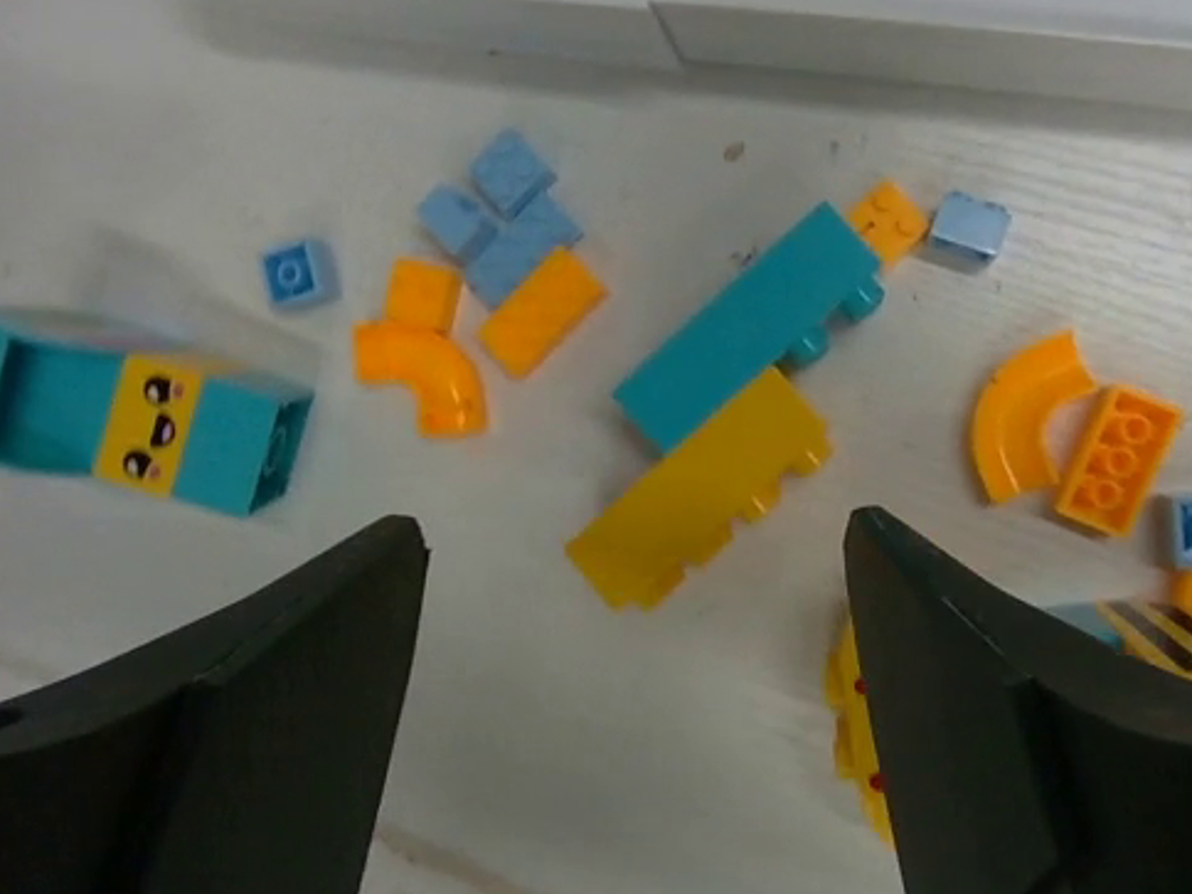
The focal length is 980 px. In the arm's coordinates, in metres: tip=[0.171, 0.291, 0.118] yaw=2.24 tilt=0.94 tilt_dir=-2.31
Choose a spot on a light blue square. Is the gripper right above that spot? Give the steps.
Light blue square: at (299, 269)
Spot straight below the gripper: (708, 506)
Error right in the image: about -0.111 m
Error up in the image: about 0.061 m
Image right, in the arm's axes = (cos(yaw), sin(yaw)) = (cos(2.24), sin(2.24)) = (-0.620, 0.784)
Image up, in the arm's axes = (-sin(yaw), cos(yaw)) = (-0.784, -0.620)
Move = error right * image right + error up * image up = -0.111 * (-0.620, 0.784) + 0.061 * (-0.784, -0.620) = (0.021, -0.125) m
New position = tip + move = (0.171, 0.291) + (0.021, -0.125) = (0.192, 0.166) m
Distance to move = sqrt(0.021^2 + (-0.125)^2) = 0.127 m
Lined up (within 0.02 m)? 0.127 >= 0.02, so no
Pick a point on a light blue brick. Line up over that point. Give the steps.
Light blue brick: at (818, 269)
Spot straight below the gripper: (708, 506)
Error right in the image: about 0.025 m
Error up in the image: about 0.051 m
Image right, in the arm's axes = (cos(yaw), sin(yaw)) = (cos(2.24), sin(2.24)) = (-0.620, 0.784)
Image up, in the arm's axes = (-sin(yaw), cos(yaw)) = (-0.784, -0.620)
Move = error right * image right + error up * image up = 0.025 * (-0.620, 0.784) + 0.051 * (-0.784, -0.620) = (-0.055, -0.012) m
New position = tip + move = (0.171, 0.291) + (-0.055, -0.012) = (0.116, 0.279) m
Distance to move = sqrt((-0.055)^2 + (-0.012)^2) = 0.056 m
Lined up before moving (within 0.02 m)? 0.056 >= 0.02, so no
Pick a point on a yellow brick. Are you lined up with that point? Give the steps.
Yellow brick: at (555, 299)
Spot straight below the gripper: (708, 506)
Error right in the image: about -0.042 m
Error up in the image: about 0.051 m
Image right, in the arm's axes = (cos(yaw), sin(yaw)) = (cos(2.24), sin(2.24)) = (-0.620, 0.784)
Image up, in the arm's axes = (-sin(yaw), cos(yaw)) = (-0.784, -0.620)
Move = error right * image right + error up * image up = -0.042 * (-0.620, 0.784) + 0.051 * (-0.784, -0.620) = (-0.014, -0.065) m
New position = tip + move = (0.171, 0.291) + (-0.014, -0.065) = (0.157, 0.226) m
Distance to move = sqrt((-0.014)^2 + (-0.065)^2) = 0.066 m
Lined up (within 0.02 m)? 0.066 >= 0.02, so no
